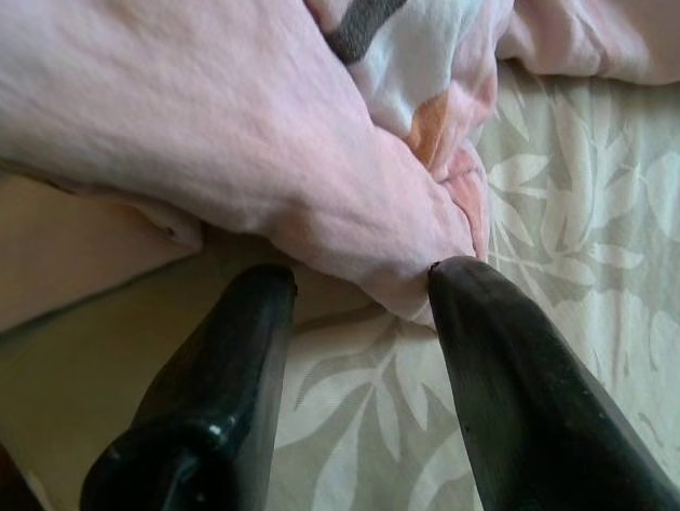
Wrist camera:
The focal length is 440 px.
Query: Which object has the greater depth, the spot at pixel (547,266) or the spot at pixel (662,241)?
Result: The spot at pixel (662,241)
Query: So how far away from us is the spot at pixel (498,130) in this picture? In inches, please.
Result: 6.8 inches
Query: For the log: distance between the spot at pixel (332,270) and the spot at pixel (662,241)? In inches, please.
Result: 7.8 inches
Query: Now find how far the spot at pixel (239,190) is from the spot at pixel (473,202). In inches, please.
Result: 3.4 inches
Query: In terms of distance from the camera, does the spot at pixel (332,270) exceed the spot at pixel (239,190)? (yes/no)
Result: Yes
